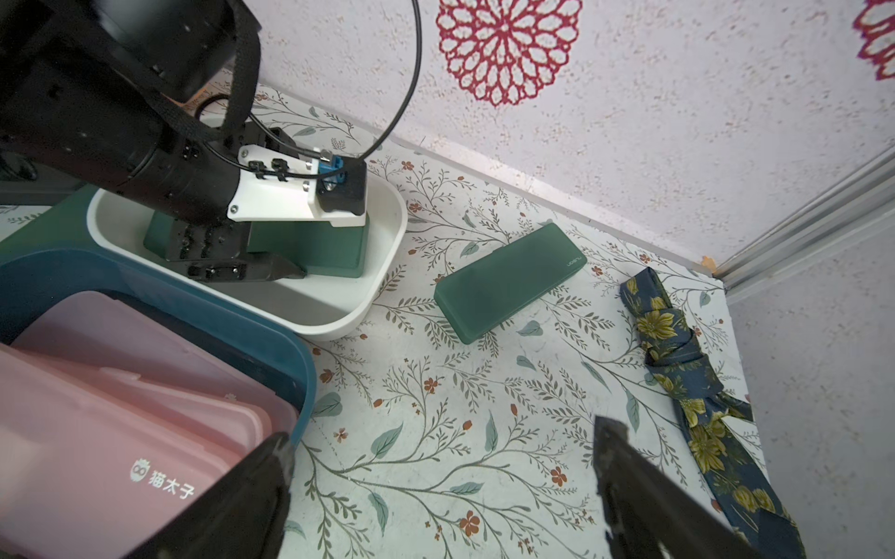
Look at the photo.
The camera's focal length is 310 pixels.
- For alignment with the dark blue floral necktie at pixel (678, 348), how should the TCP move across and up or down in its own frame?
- To center the dark blue floral necktie at pixel (678, 348) on the tool axis, the gripper moves 0.25m right and 0.13m down.
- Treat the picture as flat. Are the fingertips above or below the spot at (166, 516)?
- The fingertips appear above the spot at (166, 516) in the picture.
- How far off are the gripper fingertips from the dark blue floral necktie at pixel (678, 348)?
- The distance separating the dark blue floral necktie at pixel (678, 348) from the fingertips is 0.35m.
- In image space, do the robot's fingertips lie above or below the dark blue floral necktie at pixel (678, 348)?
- The robot's fingertips appear below the dark blue floral necktie at pixel (678, 348) in the photo.
